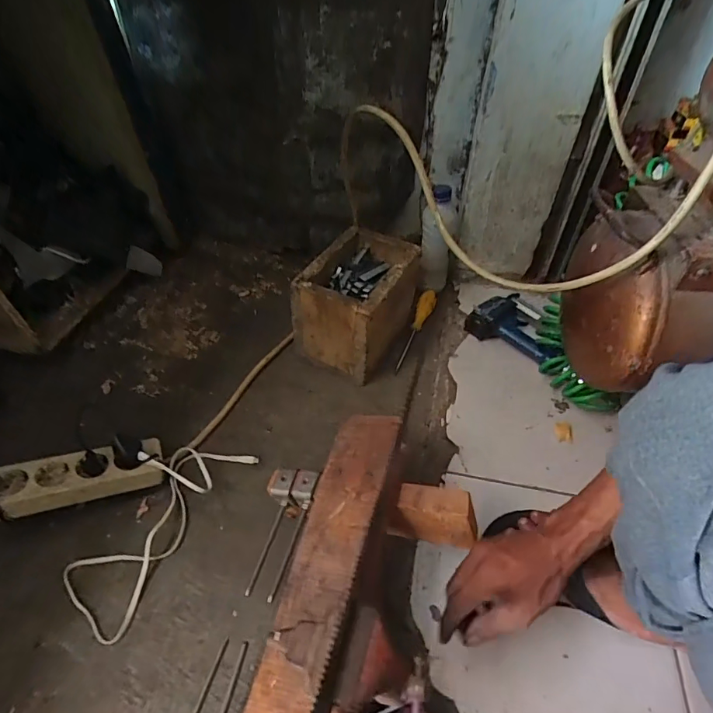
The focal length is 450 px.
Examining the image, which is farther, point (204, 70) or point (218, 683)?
point (204, 70)

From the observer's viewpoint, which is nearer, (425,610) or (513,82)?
(425,610)

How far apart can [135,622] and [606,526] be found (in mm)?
526

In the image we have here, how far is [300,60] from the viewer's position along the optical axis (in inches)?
27.93

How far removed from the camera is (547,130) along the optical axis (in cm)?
76.0

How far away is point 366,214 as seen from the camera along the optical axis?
983 mm

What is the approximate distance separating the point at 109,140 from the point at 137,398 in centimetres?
45.7

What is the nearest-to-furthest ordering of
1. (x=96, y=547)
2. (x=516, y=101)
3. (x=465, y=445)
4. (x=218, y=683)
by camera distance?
(x=218, y=683), (x=96, y=547), (x=465, y=445), (x=516, y=101)

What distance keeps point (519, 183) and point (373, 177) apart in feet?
0.899

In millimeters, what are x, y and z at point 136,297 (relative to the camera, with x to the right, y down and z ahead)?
(-435, -117, 889)

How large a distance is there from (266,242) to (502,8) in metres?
0.591

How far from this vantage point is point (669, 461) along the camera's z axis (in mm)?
218

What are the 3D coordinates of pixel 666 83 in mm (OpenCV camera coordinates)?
(521, -460, 758)

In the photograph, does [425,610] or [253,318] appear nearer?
[425,610]

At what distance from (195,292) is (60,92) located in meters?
0.379

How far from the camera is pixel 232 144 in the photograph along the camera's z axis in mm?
862

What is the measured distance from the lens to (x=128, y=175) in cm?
83.5

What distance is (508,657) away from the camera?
0.504m

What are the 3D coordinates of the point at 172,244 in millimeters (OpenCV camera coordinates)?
(-375, -228, 915)

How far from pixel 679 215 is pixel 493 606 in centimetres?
43.3

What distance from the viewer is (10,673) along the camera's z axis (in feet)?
1.611

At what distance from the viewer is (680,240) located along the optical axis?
0.499m

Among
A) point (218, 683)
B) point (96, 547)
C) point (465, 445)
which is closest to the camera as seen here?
point (218, 683)
